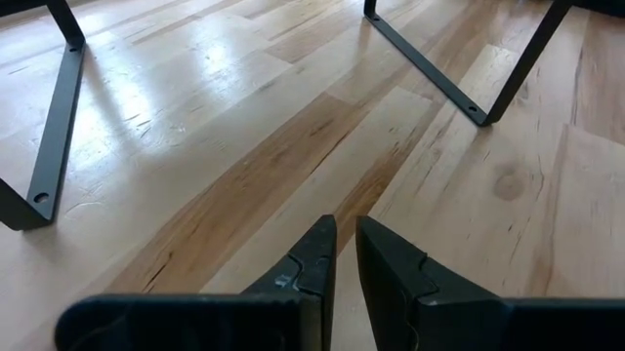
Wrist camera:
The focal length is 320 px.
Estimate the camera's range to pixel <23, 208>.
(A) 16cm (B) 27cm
A
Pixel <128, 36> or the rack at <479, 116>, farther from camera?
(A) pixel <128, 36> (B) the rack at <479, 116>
A
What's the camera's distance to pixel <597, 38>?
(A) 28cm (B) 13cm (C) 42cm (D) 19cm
C
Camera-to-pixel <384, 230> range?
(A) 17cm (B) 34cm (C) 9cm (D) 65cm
C
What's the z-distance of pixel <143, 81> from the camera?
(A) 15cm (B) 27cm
B
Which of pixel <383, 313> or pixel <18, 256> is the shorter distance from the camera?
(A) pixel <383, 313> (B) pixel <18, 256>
A
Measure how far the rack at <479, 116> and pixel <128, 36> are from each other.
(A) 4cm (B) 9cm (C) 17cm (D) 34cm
D
